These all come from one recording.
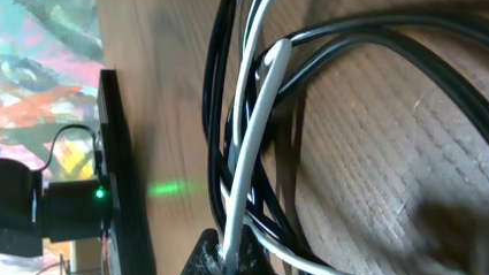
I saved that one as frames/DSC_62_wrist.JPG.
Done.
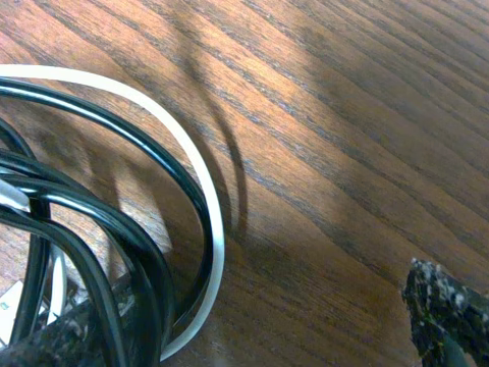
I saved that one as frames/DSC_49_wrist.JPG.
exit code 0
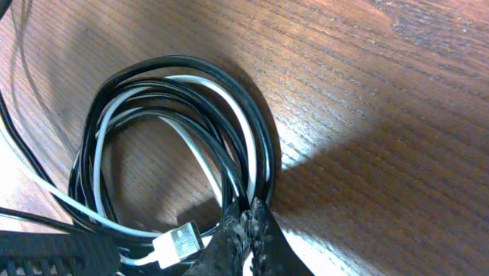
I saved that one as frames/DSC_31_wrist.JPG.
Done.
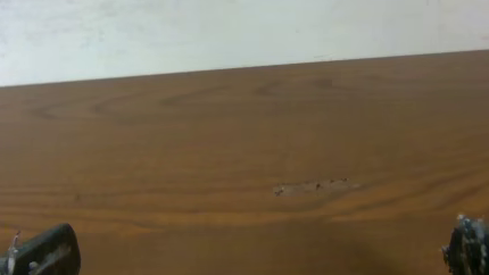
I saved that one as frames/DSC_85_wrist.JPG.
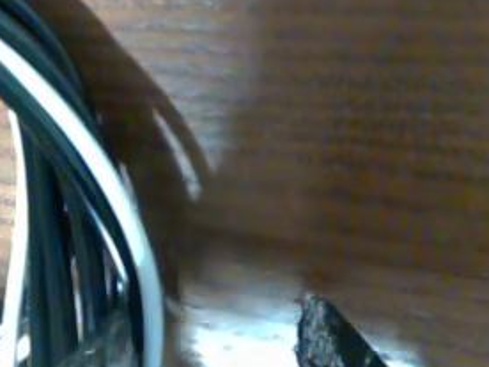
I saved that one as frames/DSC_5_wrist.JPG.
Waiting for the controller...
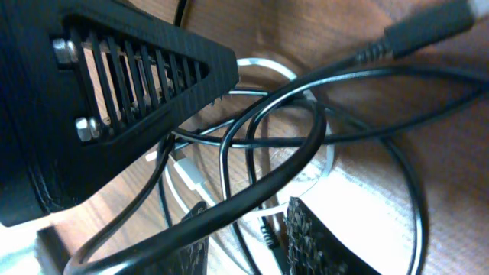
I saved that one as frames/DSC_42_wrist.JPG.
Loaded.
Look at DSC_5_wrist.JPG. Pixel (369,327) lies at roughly 103 mm from the camera.
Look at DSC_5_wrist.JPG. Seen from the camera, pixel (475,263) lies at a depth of 97 mm.
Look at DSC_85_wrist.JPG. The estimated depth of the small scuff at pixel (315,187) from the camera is 349 mm.
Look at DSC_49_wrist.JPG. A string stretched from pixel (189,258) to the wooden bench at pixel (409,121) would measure 86 mm.
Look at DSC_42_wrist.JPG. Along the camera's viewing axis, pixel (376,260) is 109 mm out.
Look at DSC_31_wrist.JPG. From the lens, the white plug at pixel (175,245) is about 103 mm away.
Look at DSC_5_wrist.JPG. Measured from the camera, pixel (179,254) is 108 mm away.
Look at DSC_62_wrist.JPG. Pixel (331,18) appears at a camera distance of 119 mm.
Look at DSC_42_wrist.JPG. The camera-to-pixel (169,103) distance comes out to 87 mm.
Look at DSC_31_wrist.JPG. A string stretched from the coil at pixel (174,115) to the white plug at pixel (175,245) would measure 55 mm.
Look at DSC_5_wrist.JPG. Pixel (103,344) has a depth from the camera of 89 mm.
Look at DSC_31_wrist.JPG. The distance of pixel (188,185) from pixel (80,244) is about 54 mm.
